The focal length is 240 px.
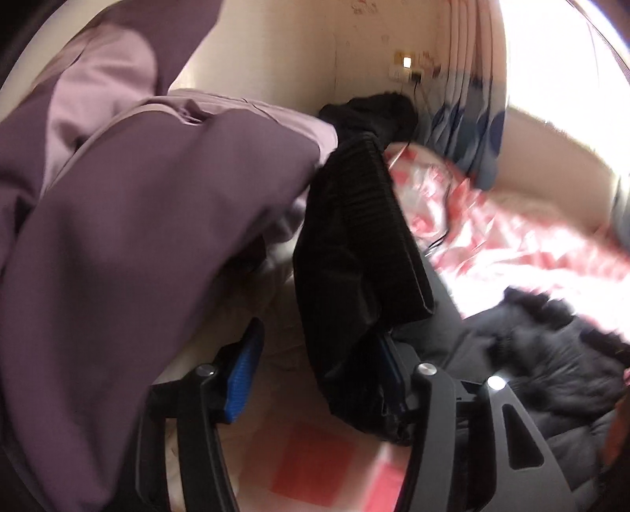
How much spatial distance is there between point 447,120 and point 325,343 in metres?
0.941

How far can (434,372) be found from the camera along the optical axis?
0.067 m

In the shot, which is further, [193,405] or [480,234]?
[480,234]

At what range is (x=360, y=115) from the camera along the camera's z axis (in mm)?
563

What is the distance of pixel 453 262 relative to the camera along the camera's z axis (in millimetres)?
464

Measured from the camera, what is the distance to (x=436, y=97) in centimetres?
68.1

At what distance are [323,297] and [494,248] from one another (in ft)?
2.036

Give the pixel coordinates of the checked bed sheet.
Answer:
(315, 468)

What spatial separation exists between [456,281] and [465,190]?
374mm

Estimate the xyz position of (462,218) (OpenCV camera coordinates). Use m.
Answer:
(0.400, -0.117, 0.565)

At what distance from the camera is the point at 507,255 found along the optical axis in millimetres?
491

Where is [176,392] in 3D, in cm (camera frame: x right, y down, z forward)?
(-4.6, 4.3, 6.2)

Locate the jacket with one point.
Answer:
[551,370]

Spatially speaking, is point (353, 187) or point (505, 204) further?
point (505, 204)

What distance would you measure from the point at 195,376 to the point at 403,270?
83 mm

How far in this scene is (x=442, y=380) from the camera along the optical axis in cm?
6.3

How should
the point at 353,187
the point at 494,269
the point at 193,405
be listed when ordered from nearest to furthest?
1. the point at 193,405
2. the point at 353,187
3. the point at 494,269

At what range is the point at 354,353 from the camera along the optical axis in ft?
0.314

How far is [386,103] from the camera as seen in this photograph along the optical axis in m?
0.702
